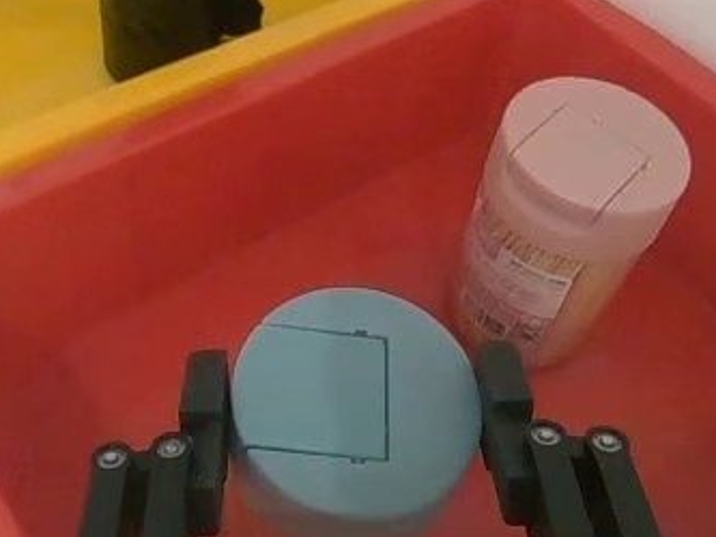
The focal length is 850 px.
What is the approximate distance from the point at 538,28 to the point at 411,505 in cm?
18.5

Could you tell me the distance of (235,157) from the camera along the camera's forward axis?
0.241 metres

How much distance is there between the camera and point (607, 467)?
0.151m

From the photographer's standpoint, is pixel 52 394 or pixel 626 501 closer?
pixel 626 501

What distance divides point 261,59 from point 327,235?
7.3 cm

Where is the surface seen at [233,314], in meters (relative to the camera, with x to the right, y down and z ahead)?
(-0.039, 0.014, 0.266)

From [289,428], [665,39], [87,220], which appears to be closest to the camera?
[289,428]

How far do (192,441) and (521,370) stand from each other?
0.065 metres

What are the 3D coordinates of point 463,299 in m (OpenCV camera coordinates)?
(0.032, 0.009, 0.261)

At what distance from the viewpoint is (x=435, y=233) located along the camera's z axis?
0.960 feet

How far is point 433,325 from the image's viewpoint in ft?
0.584

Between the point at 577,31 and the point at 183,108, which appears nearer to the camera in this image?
the point at 183,108

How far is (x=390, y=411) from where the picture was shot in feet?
0.555

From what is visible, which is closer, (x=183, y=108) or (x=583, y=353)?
(x=183, y=108)

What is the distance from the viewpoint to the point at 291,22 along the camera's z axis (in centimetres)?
24.9

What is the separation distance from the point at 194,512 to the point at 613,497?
0.070m

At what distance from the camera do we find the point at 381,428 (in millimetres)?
167

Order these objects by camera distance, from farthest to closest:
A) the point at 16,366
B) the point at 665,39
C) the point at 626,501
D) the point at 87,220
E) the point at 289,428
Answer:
the point at 665,39
the point at 16,366
the point at 87,220
the point at 289,428
the point at 626,501

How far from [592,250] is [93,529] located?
136 millimetres

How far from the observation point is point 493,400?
0.541ft

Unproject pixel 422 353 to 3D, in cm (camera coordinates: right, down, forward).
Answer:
(1.3, 1.7, 17.5)

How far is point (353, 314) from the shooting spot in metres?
0.178

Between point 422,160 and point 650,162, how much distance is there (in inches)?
4.31
